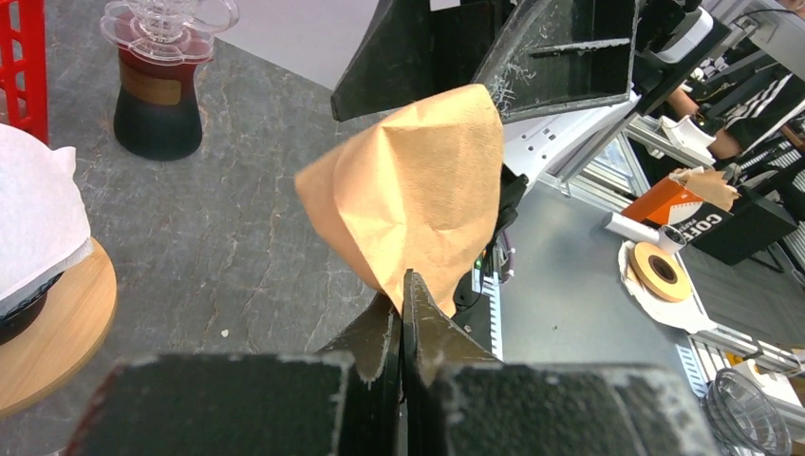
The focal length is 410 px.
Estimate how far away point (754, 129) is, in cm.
117.8
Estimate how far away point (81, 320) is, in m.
0.21
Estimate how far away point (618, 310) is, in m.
0.65
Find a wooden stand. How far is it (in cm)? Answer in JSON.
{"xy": [54, 347], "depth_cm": 20.2}
